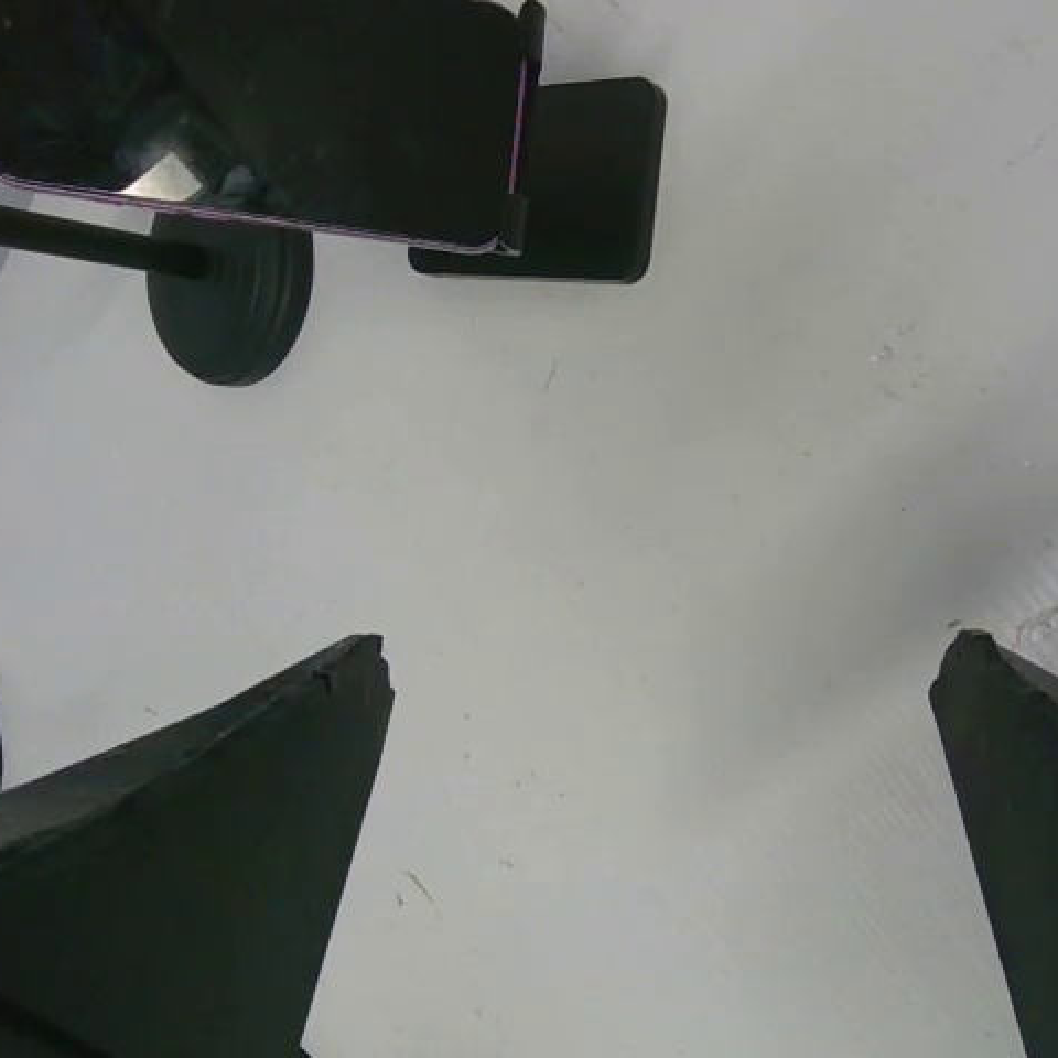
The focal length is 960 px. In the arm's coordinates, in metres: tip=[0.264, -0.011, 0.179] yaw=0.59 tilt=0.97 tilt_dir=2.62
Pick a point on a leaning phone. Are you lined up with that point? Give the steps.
Leaning phone: at (254, 109)
Spot straight below the gripper: (959, 575)
Error right in the image ~ -0.162 m
Error up in the image ~ 0.132 m
Image right, in the arm's axes = (cos(yaw), sin(yaw)) = (cos(0.59), sin(0.59)) = (0.831, 0.556)
Image up, in the arm's axes = (-sin(yaw), cos(yaw)) = (-0.556, 0.831)
Move = error right * image right + error up * image up = -0.162 * (0.831, 0.556) + 0.132 * (-0.556, 0.831) = (-0.208, 0.020) m
New position = tip + move = (0.264, -0.011) + (-0.208, 0.020) = (0.056, 0.009) m
Length of the move = sqrt((-0.208)**2 + 0.020**2) = 0.209 m
Lined up (within 0.02 m)? 0.209 >= 0.02, so no
